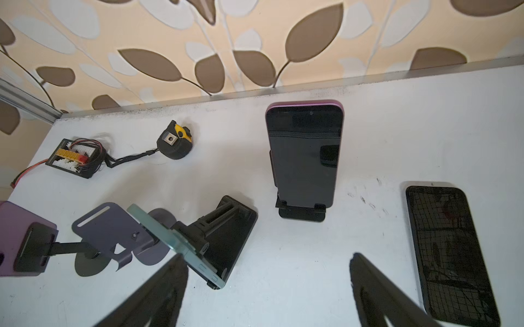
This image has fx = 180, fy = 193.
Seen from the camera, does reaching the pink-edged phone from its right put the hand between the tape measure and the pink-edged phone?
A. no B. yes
A. no

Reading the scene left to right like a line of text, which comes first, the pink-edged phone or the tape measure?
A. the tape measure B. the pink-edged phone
A. the tape measure

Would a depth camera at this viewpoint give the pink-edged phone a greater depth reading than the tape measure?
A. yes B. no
B. no

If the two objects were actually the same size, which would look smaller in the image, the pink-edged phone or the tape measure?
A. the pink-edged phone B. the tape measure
B. the tape measure

